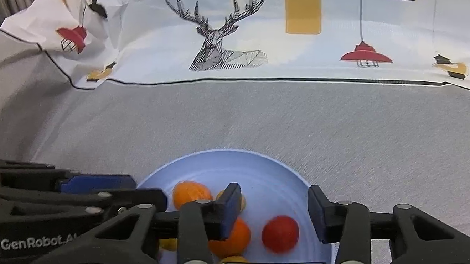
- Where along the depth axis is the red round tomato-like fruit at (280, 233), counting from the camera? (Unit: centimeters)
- Depth: 20.0 cm.
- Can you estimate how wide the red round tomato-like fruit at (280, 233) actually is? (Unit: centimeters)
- That'd be about 3.0 cm.
